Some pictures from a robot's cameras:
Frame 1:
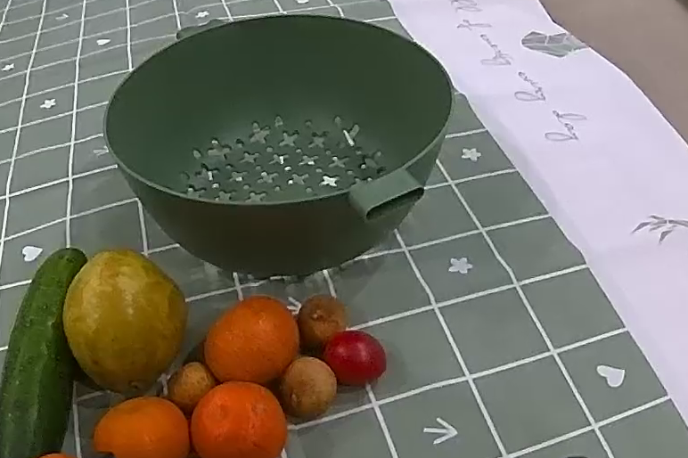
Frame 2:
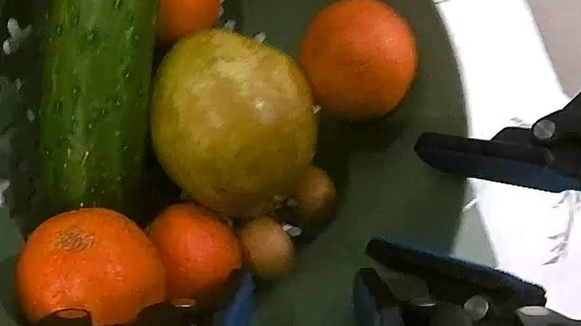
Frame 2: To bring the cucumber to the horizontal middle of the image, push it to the right.
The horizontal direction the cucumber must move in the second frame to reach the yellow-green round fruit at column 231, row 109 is right.
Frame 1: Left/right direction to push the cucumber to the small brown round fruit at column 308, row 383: right.
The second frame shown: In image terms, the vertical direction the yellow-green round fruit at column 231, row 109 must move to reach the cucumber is up.
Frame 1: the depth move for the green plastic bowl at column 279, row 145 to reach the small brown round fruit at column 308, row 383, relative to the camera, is closer
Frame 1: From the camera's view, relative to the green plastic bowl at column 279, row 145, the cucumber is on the left.
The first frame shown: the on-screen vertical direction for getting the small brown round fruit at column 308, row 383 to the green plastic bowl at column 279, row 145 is up
